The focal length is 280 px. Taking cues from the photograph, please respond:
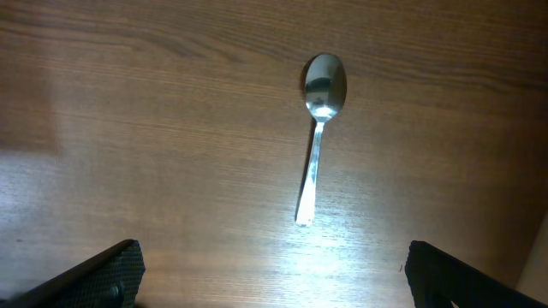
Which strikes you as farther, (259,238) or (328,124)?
(259,238)

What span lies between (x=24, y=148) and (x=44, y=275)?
15.8cm

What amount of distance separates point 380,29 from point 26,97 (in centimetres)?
35.8

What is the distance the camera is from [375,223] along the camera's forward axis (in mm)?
324

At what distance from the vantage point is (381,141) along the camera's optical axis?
298 millimetres

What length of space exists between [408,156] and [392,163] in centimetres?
1.8

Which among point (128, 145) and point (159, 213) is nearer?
point (128, 145)

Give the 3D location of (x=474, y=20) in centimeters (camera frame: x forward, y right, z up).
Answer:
(26.7, 19.8, 12.9)

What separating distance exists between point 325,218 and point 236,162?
0.398 feet

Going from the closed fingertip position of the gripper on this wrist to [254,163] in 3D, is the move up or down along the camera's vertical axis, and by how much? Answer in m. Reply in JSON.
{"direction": "up", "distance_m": 0.023}

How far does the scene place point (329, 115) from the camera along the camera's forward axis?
0.274 meters

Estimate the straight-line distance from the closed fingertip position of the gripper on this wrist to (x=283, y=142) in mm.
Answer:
206

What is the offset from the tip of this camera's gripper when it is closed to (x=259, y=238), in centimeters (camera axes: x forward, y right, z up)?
(23.1, -1.3, -6.5)

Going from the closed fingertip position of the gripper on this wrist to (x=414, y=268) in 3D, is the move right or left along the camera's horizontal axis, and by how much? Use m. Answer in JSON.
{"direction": "right", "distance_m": 0.047}

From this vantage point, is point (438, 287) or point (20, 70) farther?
point (20, 70)

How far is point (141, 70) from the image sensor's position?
273 mm

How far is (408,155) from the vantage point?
0.992 feet

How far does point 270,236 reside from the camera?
12.81 inches

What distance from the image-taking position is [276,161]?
0.987ft

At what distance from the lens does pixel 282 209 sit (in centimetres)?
31.6

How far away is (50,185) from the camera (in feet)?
0.991

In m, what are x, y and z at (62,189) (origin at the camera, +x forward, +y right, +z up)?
(0.304, -0.231, -0.040)

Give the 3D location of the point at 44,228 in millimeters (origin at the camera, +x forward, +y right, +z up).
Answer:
(316, -261, -86)

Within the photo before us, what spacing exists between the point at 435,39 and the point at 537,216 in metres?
0.248

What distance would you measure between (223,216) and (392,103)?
22.0 cm
